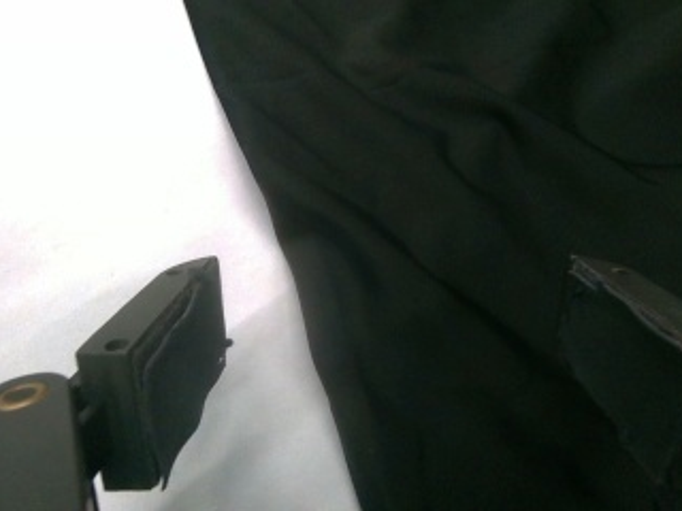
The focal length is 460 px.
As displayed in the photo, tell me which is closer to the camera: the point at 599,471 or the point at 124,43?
the point at 599,471

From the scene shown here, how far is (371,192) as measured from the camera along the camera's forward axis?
0.139 metres

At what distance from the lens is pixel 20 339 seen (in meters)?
0.113

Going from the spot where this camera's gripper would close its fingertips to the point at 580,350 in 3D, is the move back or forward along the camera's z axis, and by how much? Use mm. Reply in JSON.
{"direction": "back", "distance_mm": 31}

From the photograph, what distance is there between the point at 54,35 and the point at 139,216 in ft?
0.271

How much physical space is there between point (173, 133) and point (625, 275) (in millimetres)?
129

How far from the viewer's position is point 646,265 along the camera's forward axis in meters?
0.130

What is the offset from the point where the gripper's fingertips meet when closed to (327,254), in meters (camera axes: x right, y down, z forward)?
(-0.014, -0.008, 0.014)

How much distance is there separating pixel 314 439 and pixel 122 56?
141mm

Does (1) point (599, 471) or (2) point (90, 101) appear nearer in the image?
(1) point (599, 471)

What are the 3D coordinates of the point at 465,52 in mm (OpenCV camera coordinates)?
(48, -78, 176)

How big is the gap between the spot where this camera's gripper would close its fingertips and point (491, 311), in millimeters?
27

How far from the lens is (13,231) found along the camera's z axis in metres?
0.126

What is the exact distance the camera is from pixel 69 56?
15.6 cm

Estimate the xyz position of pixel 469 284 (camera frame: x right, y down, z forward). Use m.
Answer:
(0.032, 0.007, 0.115)

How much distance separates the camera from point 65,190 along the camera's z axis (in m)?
0.133

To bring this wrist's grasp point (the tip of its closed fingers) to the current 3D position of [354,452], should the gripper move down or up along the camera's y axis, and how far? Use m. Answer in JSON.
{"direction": "down", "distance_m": 0.039}

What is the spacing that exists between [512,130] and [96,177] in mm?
130

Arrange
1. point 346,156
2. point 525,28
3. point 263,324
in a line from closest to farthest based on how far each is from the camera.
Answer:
1. point 263,324
2. point 346,156
3. point 525,28

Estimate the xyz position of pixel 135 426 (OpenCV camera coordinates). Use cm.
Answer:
(-2.7, 2.2, 6.0)

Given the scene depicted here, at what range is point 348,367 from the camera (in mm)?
113

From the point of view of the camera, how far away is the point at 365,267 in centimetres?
12.6

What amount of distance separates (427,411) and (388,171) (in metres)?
0.075

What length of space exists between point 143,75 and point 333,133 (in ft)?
0.221

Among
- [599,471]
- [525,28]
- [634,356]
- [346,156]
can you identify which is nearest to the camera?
[634,356]

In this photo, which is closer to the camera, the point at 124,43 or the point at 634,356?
the point at 634,356

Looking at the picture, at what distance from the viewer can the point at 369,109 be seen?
0.514 feet
